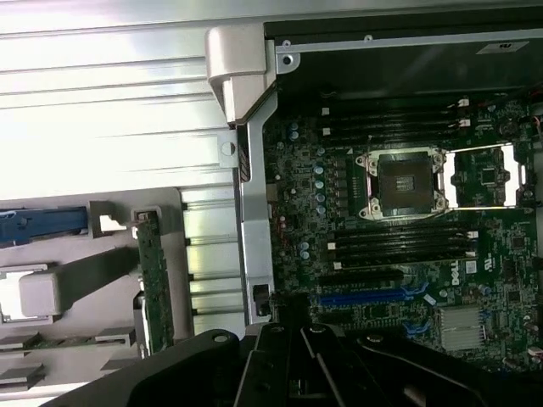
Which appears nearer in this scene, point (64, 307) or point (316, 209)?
point (64, 307)

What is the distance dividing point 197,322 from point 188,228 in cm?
10.7

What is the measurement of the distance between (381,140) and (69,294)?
315 millimetres

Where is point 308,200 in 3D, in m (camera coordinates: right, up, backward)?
(0.040, 0.008, -0.352)

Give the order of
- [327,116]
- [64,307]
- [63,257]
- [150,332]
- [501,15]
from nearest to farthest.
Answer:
[501,15] < [64,307] < [150,332] < [327,116] < [63,257]

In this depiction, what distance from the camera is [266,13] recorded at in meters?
0.36

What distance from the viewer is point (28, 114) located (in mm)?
367

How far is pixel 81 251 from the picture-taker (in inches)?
14.36

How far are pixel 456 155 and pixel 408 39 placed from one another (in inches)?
7.27

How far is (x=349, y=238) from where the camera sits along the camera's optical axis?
0.35 metres

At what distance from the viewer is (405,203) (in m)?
0.35

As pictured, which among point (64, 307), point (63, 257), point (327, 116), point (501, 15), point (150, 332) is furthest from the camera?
point (63, 257)

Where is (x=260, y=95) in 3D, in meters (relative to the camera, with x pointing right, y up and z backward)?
(-0.006, 0.068, -0.203)

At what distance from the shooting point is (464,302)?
35.9 cm

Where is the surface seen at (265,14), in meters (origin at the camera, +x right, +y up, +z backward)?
(-0.006, 0.210, -0.361)

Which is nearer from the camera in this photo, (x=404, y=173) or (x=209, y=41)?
(x=209, y=41)

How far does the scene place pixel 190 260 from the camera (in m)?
0.37

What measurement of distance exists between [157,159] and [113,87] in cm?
9.3

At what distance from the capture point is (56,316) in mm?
358

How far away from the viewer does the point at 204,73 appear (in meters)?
0.36

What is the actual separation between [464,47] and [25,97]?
42.7 cm

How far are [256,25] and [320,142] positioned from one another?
0.551ft

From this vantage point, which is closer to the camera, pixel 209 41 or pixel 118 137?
pixel 209 41
